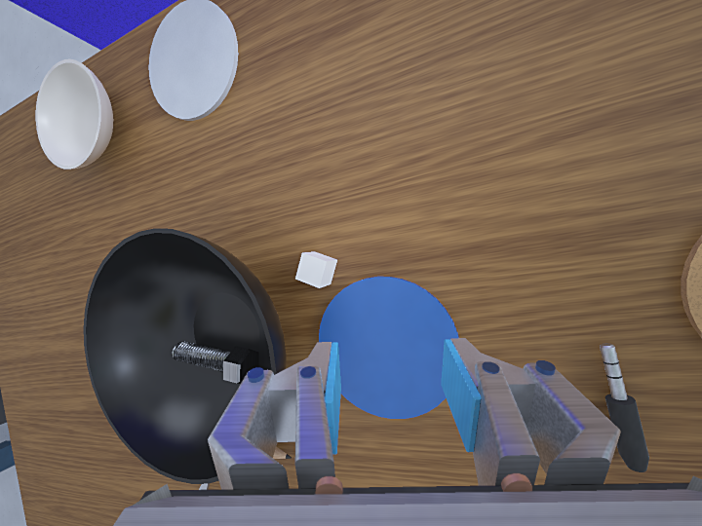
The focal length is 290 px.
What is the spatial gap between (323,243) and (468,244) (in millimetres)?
100

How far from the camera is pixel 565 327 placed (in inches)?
6.61

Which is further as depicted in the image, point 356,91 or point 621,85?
point 356,91

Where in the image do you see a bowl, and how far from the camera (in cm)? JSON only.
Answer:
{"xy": [142, 332], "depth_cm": 25.1}

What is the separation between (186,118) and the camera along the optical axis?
245mm

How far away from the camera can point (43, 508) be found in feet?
1.224

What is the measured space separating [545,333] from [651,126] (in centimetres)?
12.0

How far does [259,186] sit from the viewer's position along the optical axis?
0.755 ft

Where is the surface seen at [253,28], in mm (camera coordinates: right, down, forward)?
(-74, -179, 222)

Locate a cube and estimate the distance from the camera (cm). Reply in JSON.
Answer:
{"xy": [316, 269], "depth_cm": 19.7}

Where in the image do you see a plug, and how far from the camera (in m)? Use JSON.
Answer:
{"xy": [624, 414], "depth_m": 0.151}

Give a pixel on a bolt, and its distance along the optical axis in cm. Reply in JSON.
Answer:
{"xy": [218, 359], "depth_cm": 22.5}

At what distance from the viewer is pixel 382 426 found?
0.210 meters

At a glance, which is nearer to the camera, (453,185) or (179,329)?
(453,185)

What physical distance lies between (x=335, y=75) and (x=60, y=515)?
23.06 inches

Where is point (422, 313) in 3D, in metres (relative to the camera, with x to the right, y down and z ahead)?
(0.047, 0.033, 0.190)

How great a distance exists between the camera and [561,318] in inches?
6.62

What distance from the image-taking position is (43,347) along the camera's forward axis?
13.68 inches

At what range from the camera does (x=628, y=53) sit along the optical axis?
0.492ft

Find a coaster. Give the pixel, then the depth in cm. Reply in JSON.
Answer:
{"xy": [389, 346], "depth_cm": 20.0}

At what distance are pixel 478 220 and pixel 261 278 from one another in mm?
165

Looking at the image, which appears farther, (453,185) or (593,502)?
(453,185)
